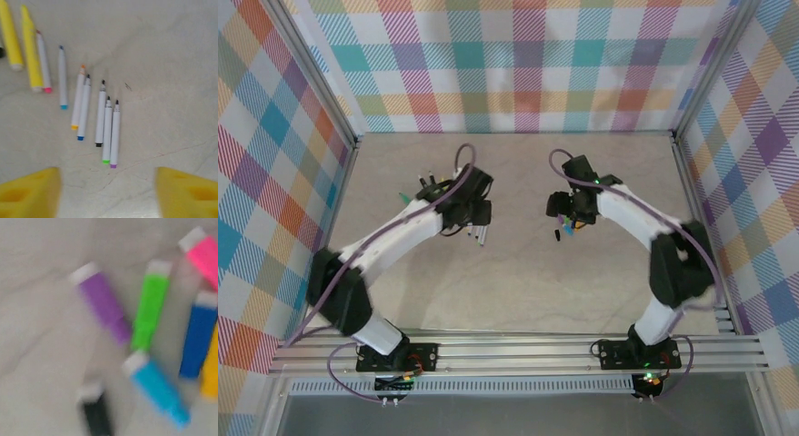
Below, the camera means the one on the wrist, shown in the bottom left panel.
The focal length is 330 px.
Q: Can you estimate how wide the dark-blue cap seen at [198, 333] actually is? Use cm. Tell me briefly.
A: The width across the dark-blue cap seen at [198, 333] works out to 1.1 cm.
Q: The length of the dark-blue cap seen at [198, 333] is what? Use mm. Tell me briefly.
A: The object referred to as the dark-blue cap seen at [198, 333] is roughly 40 mm long.
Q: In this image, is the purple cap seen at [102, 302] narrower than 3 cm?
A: yep
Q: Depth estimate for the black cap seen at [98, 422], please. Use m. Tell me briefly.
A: From the viewpoint of this photo, the black cap seen at [98, 422] is 0.168 m away.
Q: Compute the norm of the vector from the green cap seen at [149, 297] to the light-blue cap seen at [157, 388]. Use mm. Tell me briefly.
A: The green cap seen at [149, 297] and the light-blue cap seen at [157, 388] are 44 mm apart.
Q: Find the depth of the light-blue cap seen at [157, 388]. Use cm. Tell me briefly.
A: From the viewpoint of this photo, the light-blue cap seen at [157, 388] is 15.9 cm away.
